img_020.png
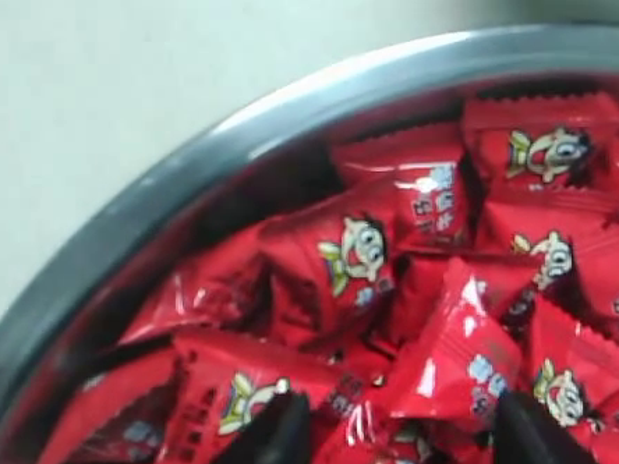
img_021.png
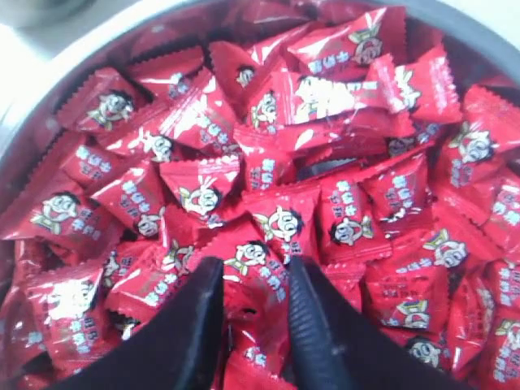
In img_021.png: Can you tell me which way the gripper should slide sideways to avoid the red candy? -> right
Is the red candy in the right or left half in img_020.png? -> right
